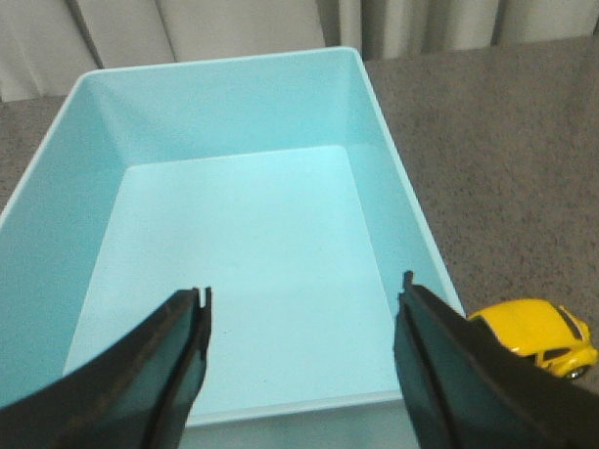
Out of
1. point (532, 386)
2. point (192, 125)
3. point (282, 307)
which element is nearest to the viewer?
point (532, 386)

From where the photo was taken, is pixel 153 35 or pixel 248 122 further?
pixel 153 35

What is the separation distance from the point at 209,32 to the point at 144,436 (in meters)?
0.561

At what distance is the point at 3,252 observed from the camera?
272 millimetres

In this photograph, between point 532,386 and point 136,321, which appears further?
point 136,321

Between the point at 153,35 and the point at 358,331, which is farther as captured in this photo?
the point at 153,35

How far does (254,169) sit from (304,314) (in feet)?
0.569

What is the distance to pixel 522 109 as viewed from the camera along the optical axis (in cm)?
50.1

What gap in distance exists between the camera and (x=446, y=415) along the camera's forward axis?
0.089 m

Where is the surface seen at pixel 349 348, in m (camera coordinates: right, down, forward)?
(0.033, 0.081, 0.316)

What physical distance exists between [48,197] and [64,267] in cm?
5.0

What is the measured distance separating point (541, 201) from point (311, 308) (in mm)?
217

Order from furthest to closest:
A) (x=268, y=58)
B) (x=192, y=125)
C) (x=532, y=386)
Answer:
(x=192, y=125) → (x=268, y=58) → (x=532, y=386)

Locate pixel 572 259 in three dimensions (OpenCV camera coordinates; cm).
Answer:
(19.9, 2.6, 35.6)

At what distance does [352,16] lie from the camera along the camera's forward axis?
1.901ft

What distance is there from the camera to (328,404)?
189 millimetres

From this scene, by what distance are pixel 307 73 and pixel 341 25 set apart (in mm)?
209

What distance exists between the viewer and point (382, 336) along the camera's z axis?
320 mm

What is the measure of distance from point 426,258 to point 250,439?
4.70 inches

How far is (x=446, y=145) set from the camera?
0.466m

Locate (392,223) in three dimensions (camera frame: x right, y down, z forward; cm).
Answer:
(5.9, -0.1, 30.6)

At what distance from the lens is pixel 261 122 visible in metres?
0.451

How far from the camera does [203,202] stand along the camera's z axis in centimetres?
42.9
